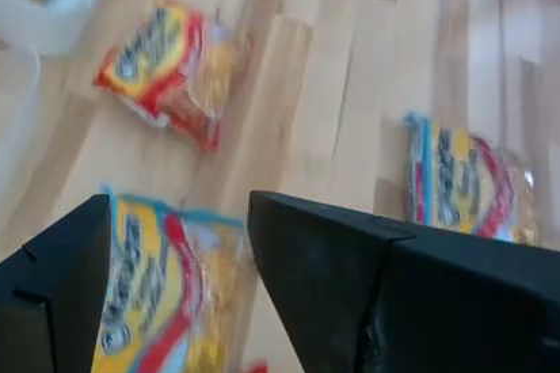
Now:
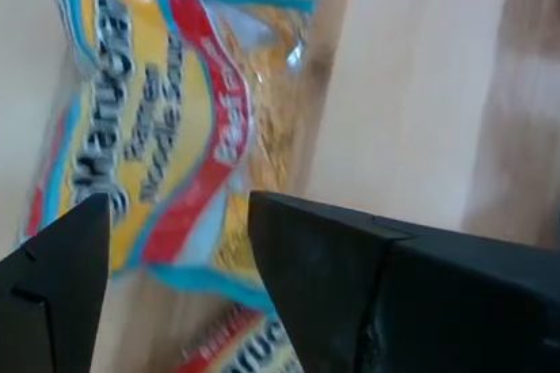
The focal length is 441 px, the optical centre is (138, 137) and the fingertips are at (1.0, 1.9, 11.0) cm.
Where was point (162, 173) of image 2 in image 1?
[152, 319]
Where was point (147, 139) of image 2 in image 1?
[145, 298]
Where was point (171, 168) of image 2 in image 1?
[157, 317]
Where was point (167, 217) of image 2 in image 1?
[152, 349]
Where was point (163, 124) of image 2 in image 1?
[155, 290]
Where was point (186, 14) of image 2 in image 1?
[172, 228]
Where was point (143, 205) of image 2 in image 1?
[139, 339]
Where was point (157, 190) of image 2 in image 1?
[148, 329]
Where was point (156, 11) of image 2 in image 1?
[156, 226]
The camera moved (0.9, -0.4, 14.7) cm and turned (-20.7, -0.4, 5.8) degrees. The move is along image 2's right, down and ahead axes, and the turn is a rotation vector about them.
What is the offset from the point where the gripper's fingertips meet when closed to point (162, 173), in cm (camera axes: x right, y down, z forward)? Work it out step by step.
In image 1: (152, 319)
Lens distortion: small, but the point shifts too little to triangulate reliably
Depth ≈ 16.4 cm
Right of the camera = (x - centre x) × depth / focal length = (162 - 138) × 16.4 / 441 = 0.9 cm
Down from the camera = (y - centre y) × depth / focal length = (173 - 137) × 16.4 / 441 = 1.3 cm
From the fingertips = (right, down, depth) - fingertips = (0.9, 1.3, 16.4) - (1.0, 1.9, 11.0) = (-0.1, -0.6, 5.4) cm
If I closed now, would that point be between the fingertips? no
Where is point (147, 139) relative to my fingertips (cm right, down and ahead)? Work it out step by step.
In image 1: (145, 298)
Lens distortion: small
With the camera's turn undone = (145, 298) rotated by (20.7, 0.4, -5.8) degrees = (155, 131)
Parallax in x = 155 - 147 = 8 px, too small to triangulate
Depth ≈ 16.2 cm
Right of the camera = (x - centre x) × depth / focal length = (147 - 138) × 16.2 / 441 = 0.3 cm
Down from the camera = (y - centre y) × depth / focal length = (139 - 137) × 16.2 / 441 = 0.1 cm
From the fingertips = (right, down, depth) - fingertips = (0.3, 0.1, 16.2) - (1.0, 1.9, 11.0) = (-0.7, -1.8, 5.2) cm
If I closed now, would that point be between the fingertips? no
